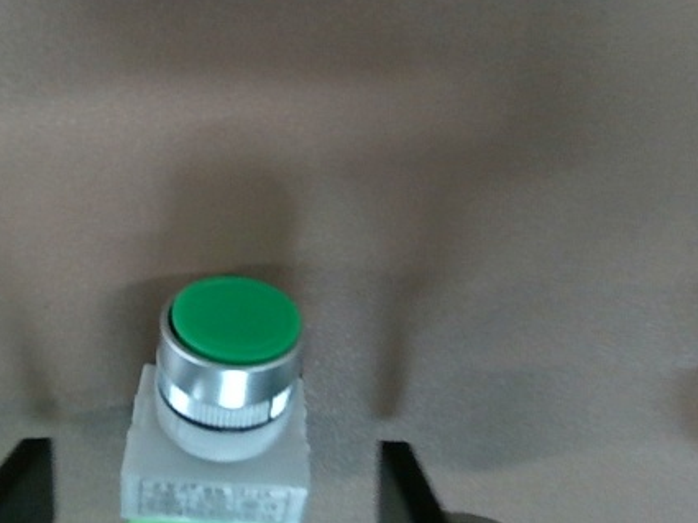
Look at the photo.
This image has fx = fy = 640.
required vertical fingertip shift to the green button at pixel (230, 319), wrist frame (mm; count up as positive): 47
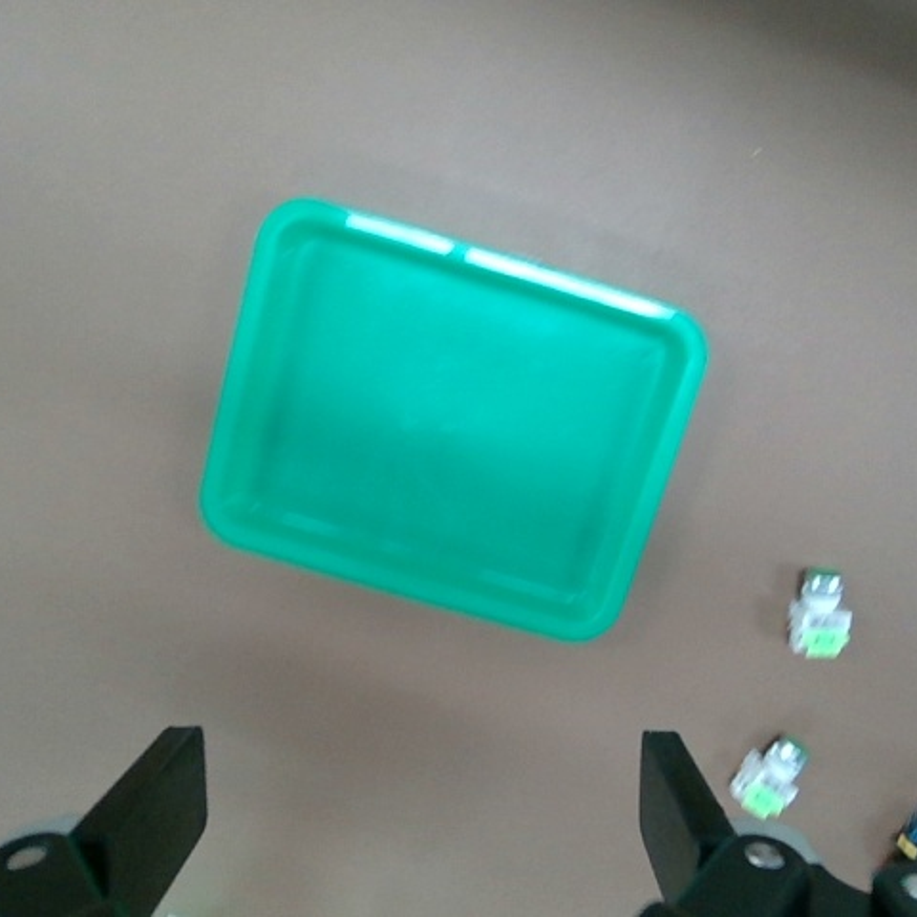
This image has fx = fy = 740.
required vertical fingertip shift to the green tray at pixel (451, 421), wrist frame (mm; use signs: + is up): 61
